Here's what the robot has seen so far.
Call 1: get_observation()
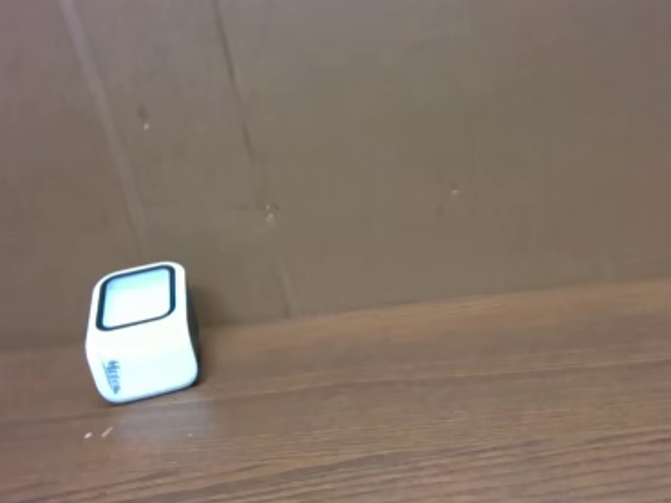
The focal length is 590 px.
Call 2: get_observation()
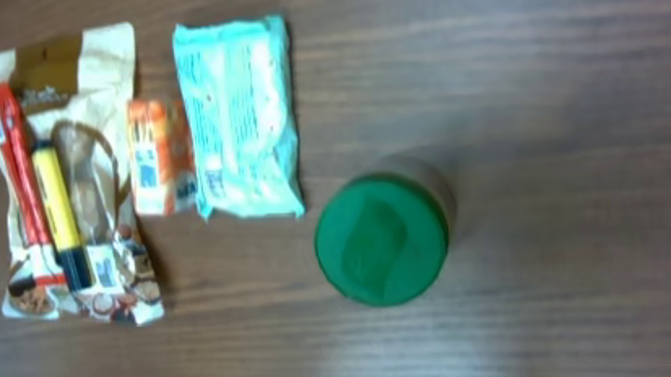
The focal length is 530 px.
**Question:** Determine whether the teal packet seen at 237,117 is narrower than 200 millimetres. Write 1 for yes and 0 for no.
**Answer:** 1

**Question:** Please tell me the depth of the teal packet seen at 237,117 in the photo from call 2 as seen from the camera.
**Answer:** 335 millimetres.

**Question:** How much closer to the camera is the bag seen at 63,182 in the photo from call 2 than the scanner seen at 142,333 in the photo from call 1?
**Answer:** 122 millimetres.

